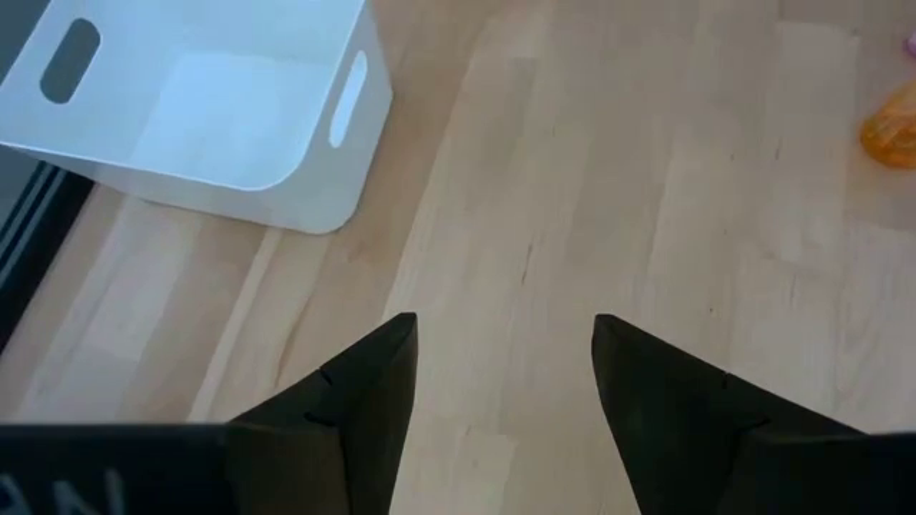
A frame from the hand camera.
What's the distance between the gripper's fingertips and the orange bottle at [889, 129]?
27.9 centimetres
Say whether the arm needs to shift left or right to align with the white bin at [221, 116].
left
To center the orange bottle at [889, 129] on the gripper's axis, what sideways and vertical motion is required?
22.2 centimetres right, 3.8 centimetres up
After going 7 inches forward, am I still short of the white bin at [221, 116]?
yes
